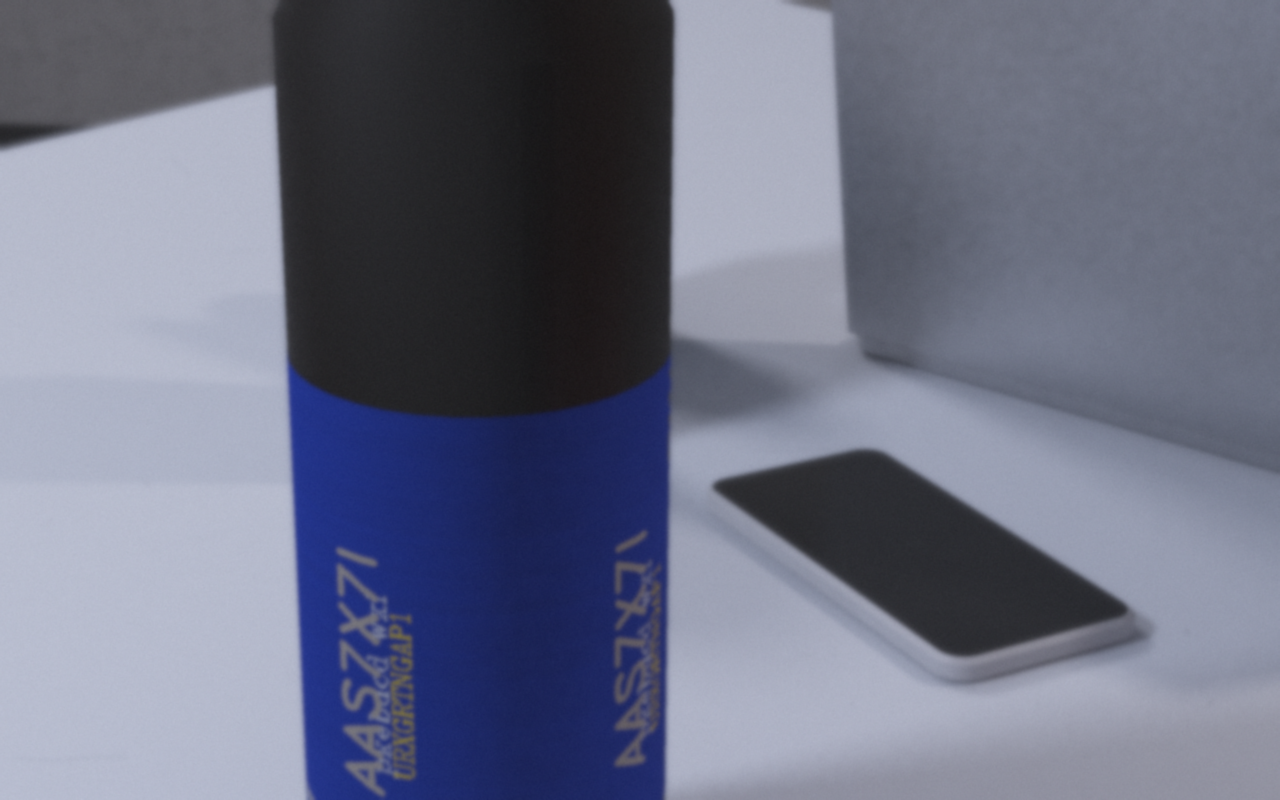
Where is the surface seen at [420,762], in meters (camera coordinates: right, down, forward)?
(-0.050, 0.082, 0.609)

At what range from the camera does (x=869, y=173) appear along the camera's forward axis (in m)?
1.000

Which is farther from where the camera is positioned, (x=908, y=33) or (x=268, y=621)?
(x=908, y=33)

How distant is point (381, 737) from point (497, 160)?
0.463ft

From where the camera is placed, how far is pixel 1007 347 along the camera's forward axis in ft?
3.254

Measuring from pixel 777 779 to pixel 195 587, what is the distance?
213 millimetres

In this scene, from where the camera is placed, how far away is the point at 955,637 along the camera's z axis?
2.632 feet

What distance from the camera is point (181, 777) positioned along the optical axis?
2.425 ft

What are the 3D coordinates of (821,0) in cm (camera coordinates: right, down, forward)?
(29.2, -64.3, 432.6)

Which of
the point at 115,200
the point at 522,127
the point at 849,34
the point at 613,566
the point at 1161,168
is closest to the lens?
the point at 522,127

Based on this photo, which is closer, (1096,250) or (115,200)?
(1096,250)

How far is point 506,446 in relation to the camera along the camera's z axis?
22.77 inches

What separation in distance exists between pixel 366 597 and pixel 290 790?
152 millimetres

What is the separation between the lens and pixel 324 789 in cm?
63.2

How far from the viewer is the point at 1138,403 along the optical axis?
0.963 meters

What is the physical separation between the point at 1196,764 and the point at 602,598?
0.227m

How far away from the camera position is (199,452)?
948 mm

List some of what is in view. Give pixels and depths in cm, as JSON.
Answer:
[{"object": "phone", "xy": [920, 564], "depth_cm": 84.9}]
